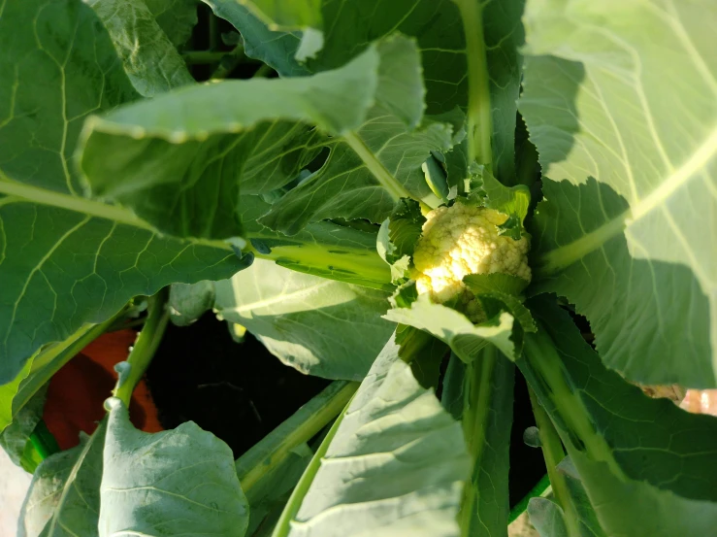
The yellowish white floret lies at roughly 57.7 centimeters from the camera.
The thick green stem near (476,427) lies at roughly 59.3 centimeters from the camera.
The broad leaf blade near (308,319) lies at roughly 67.3 centimeters from the camera.
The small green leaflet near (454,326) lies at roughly 49.0 centimeters from the camera.
